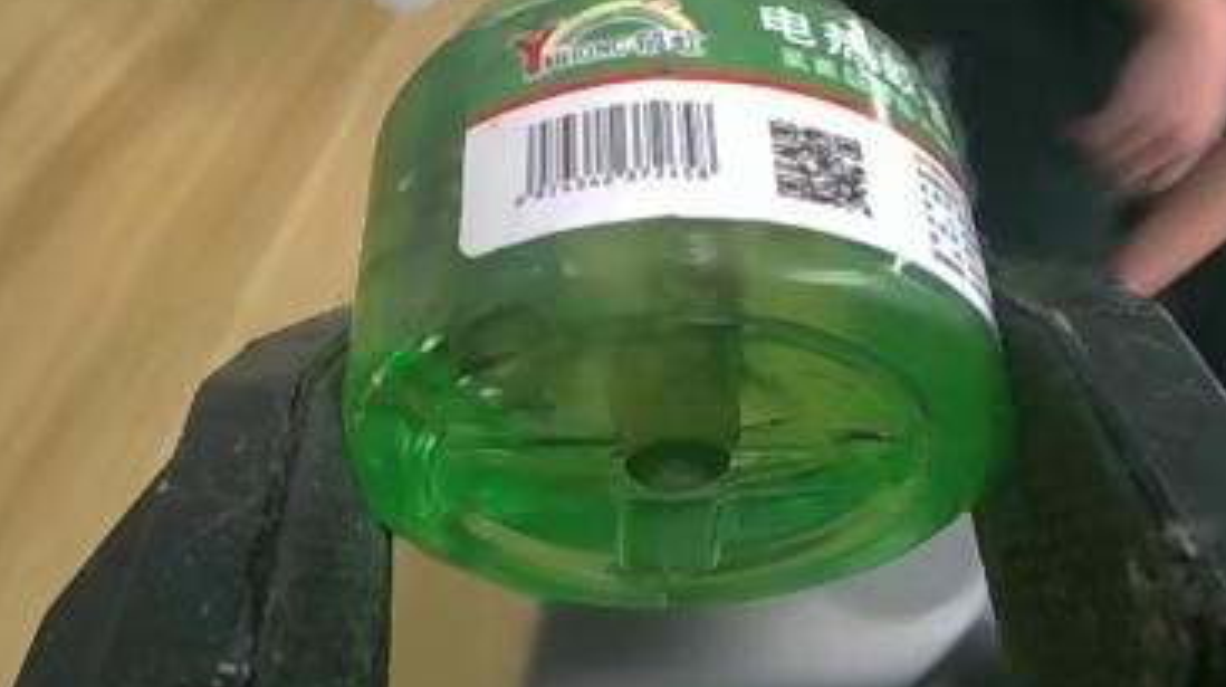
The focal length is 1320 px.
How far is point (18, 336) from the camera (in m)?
0.299
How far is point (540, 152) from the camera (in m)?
0.077
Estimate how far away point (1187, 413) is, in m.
0.072
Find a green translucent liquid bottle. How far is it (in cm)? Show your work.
Position in the image: (678, 360)
Endpoints: (366, 244), (976, 244)
Size in the image = 976 - 366 = 610 px
Physical size ≈ 3.8 cm
Depth = focal length × physical size / size in the image = 1320 × 3.8 / 610 = 8.2 cm
